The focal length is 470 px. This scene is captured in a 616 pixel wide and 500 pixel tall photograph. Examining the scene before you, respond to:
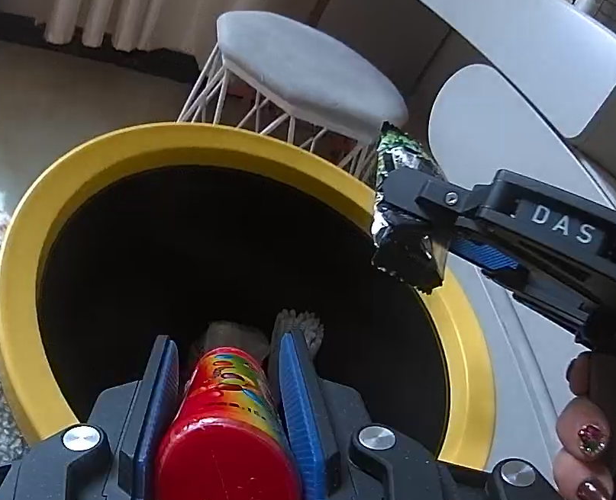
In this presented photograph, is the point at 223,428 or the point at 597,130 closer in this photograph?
the point at 223,428

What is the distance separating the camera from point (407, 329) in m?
0.31

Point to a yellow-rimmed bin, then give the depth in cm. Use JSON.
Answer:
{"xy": [85, 181], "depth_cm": 21.5}

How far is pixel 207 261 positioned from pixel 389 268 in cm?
17.3

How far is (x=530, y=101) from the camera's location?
0.53m

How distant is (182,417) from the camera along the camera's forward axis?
85 millimetres

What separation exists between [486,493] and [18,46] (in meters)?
1.43

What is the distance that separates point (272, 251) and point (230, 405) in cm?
25.4

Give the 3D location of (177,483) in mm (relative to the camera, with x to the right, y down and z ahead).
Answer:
(-22, 42, 74)

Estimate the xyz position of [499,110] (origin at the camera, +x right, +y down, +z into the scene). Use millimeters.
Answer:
(263, -181, 577)

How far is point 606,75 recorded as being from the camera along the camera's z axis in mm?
425

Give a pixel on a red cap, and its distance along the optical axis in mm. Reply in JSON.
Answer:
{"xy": [226, 479], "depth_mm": 75}

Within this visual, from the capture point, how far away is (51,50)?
1.10 m

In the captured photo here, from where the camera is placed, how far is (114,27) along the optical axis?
3.404ft

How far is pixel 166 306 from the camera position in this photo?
1.057 ft

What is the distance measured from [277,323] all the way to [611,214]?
0.869 feet

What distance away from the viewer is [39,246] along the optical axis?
0.17m

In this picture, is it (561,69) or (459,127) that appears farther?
(459,127)

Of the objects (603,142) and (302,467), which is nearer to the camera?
(302,467)
